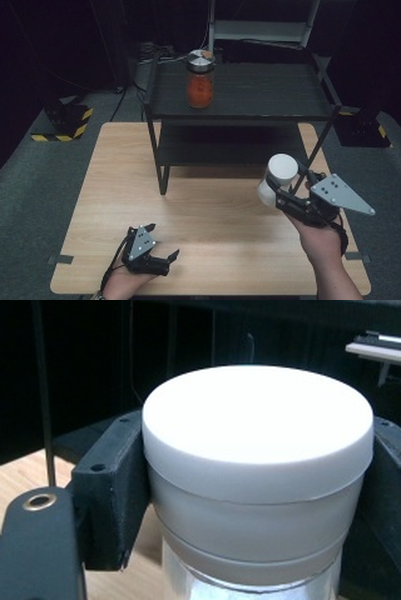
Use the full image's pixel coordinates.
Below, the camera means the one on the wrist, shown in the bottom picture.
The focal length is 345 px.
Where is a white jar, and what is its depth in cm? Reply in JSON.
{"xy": [258, 466], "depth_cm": 6.4}
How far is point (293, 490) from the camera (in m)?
0.066
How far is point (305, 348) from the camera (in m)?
2.028
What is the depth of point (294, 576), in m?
0.075
